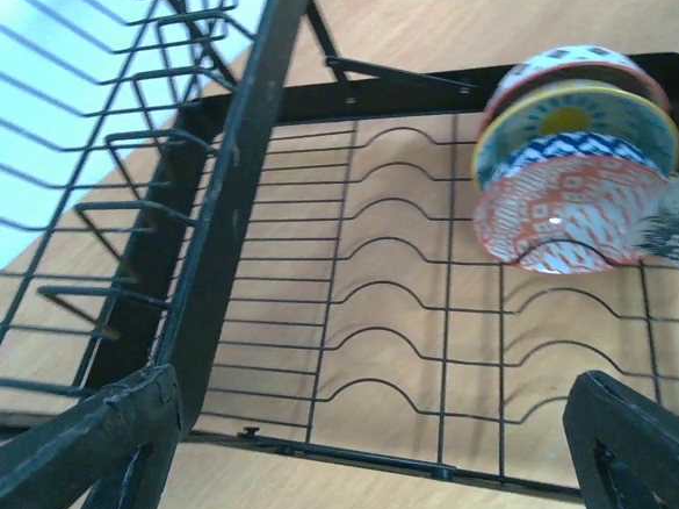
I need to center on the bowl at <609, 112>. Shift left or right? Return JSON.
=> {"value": "right"}
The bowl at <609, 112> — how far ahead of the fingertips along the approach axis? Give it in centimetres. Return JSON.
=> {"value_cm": 19.9}
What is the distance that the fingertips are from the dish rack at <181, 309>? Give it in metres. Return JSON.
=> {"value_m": 0.051}
